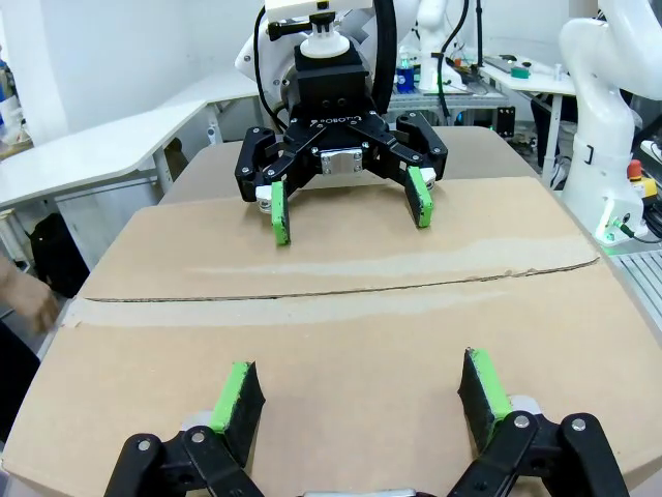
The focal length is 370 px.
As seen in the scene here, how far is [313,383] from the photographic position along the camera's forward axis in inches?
5.87

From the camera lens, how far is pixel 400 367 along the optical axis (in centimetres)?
15.0

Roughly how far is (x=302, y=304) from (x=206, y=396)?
0.213 ft

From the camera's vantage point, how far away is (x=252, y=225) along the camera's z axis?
245 mm

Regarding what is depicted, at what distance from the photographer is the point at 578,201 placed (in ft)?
1.870

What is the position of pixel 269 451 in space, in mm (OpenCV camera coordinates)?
(-26, 69, 126)

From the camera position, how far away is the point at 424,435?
12.6 cm

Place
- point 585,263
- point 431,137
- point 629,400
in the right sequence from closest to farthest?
point 629,400 → point 585,263 → point 431,137

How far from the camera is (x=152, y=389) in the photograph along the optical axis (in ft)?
0.493

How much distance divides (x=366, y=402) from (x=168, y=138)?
3.230 ft

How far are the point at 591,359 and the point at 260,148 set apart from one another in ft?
0.776

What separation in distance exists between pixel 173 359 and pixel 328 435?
0.276 ft

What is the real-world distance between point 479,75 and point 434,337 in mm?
1817

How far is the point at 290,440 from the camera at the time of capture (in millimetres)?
130

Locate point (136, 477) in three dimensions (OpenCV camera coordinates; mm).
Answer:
(-54, 56, 79)

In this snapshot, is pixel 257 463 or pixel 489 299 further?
pixel 489 299

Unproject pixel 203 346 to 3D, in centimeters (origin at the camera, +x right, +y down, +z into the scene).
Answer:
(-6.5, 3.8, 16.9)

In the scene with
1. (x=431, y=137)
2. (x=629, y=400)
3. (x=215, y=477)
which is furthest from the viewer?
(x=431, y=137)

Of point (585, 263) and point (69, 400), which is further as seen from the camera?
point (585, 263)

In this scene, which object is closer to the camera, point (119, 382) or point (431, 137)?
point (119, 382)

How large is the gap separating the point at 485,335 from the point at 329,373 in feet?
0.233

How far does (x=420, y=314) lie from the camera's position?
0.173m

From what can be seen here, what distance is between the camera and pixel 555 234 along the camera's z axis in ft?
0.689
